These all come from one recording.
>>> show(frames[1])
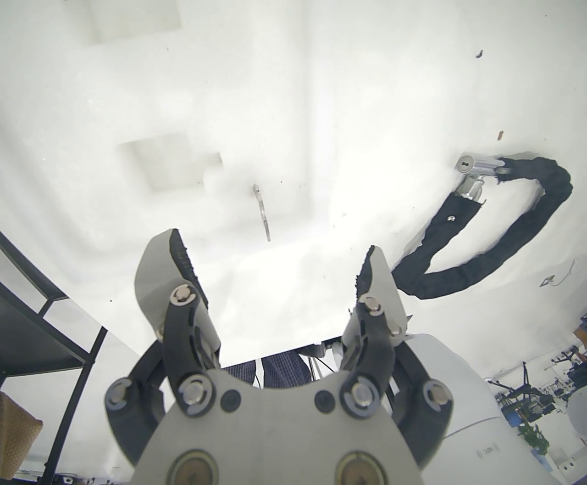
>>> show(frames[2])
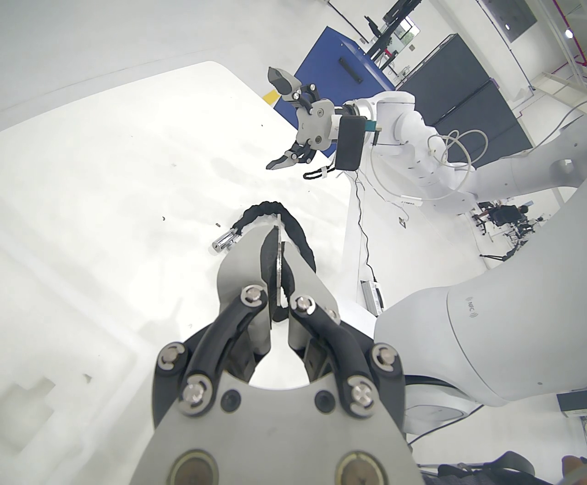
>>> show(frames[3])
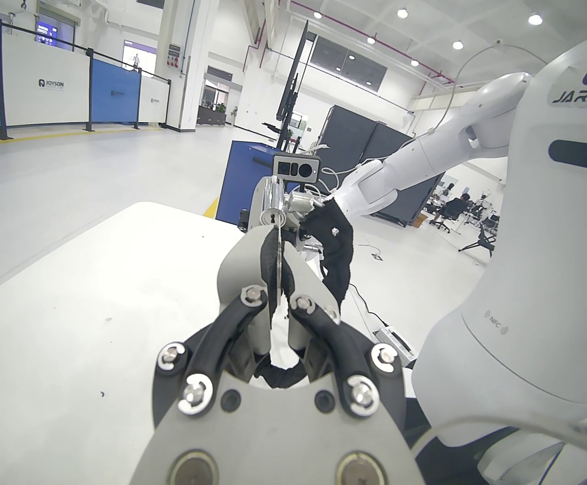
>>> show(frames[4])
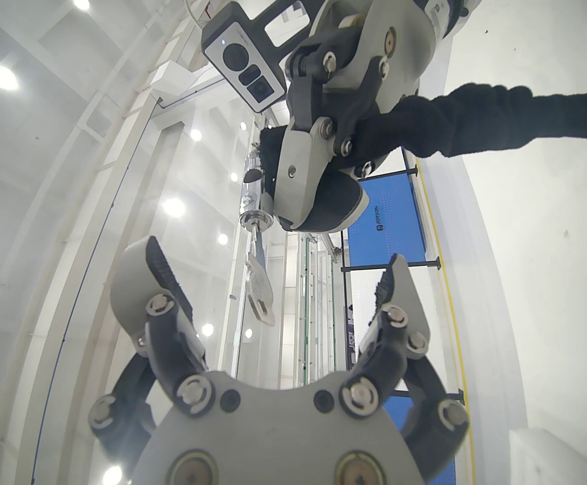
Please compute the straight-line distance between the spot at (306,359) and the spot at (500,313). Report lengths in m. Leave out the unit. 4.469
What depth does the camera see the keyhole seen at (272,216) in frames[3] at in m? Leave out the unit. 0.168
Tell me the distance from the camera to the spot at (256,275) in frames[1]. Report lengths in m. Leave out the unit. 0.251
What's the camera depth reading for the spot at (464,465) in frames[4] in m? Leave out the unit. 1.848
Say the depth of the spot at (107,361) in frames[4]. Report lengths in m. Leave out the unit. 2.301
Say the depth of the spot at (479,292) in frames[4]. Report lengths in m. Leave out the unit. 1.657
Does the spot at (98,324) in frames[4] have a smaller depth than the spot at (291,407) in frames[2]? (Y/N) N
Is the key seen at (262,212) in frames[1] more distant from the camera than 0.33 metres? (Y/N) N
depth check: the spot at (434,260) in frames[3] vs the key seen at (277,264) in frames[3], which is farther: spot at (434,260) in frames[3]
